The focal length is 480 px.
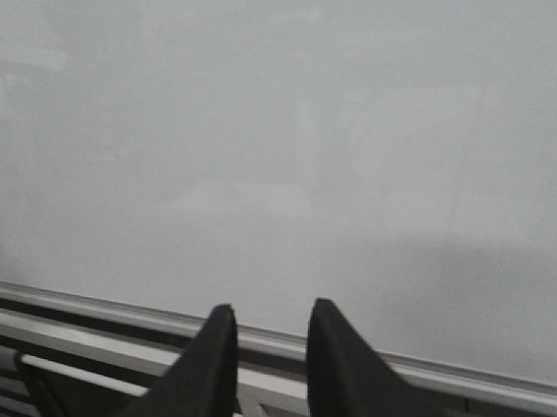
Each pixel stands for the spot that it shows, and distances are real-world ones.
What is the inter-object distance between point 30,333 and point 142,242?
0.738ft

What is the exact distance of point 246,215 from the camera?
0.298 m

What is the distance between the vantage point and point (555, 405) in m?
0.268

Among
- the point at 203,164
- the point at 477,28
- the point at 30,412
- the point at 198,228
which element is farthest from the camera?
the point at 30,412

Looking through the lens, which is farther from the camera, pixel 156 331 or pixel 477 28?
pixel 156 331

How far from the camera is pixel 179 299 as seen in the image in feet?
1.203

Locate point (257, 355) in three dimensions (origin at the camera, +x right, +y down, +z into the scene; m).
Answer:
(-0.017, 0.115, 0.378)

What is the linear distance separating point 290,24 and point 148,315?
266mm

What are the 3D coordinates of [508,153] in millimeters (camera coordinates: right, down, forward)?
(101, -24, 214)

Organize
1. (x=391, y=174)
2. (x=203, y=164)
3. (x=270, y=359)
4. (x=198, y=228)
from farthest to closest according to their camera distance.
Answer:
(x=270, y=359) → (x=198, y=228) → (x=203, y=164) → (x=391, y=174)

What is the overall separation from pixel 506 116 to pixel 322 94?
0.083 metres

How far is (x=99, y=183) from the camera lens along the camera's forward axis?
1.117 feet

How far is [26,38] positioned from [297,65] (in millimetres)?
184

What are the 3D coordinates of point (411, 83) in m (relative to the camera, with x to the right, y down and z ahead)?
(0.059, -0.056, 0.216)

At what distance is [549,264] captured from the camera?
23.3 centimetres

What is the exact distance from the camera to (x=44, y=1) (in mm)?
282

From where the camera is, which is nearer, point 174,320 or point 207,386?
point 207,386

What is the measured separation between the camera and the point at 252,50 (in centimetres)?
24.2

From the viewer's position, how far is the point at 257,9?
23.0 cm

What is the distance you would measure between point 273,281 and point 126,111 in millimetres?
142

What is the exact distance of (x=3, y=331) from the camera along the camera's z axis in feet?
1.685

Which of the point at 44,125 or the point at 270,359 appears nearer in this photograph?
the point at 44,125

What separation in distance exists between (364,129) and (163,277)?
0.201 m
